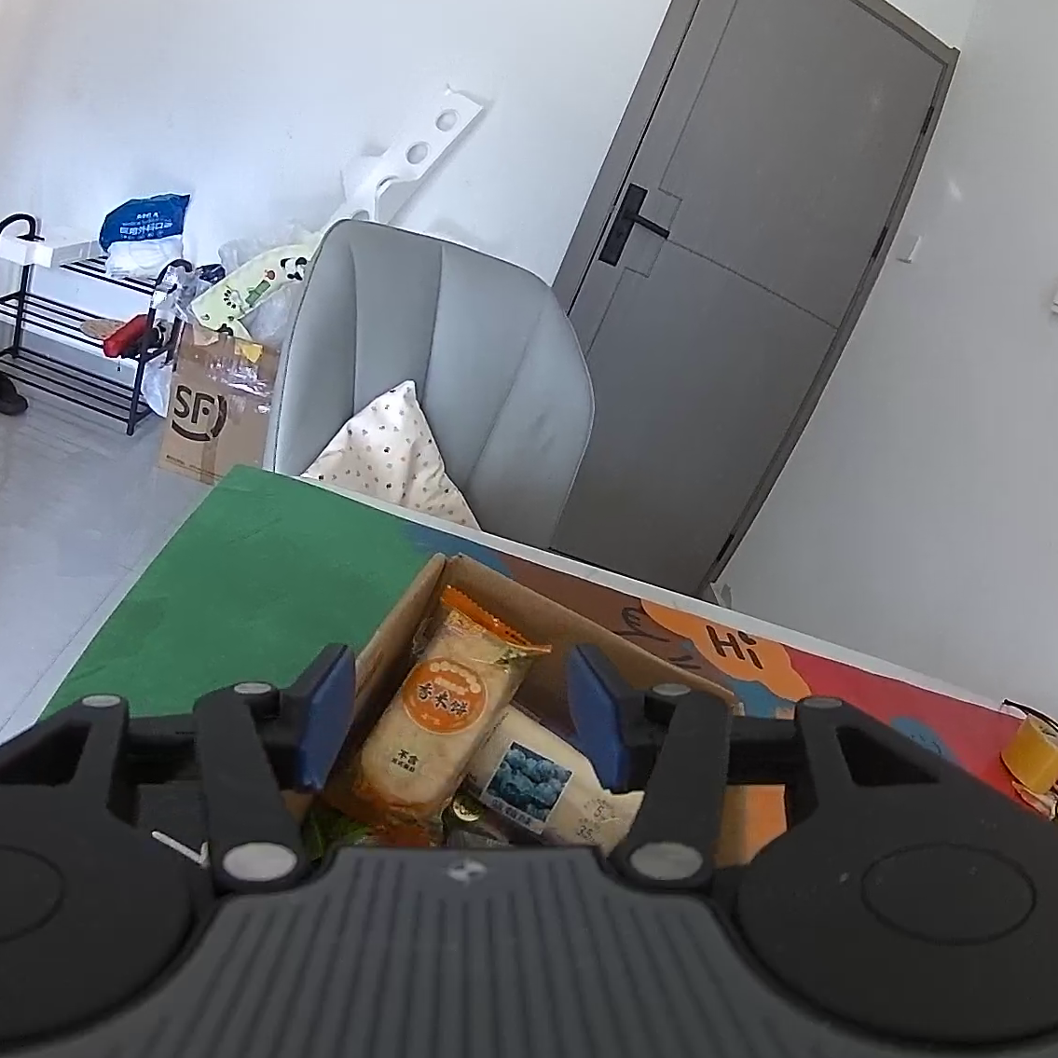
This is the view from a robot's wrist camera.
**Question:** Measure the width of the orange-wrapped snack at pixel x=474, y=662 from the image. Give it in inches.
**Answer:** 1.4

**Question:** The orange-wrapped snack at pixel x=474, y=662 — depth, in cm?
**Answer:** 24.7

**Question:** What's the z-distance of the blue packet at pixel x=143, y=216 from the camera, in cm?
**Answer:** 155.5

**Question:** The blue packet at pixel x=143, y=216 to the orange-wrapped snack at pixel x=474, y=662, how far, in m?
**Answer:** 1.733

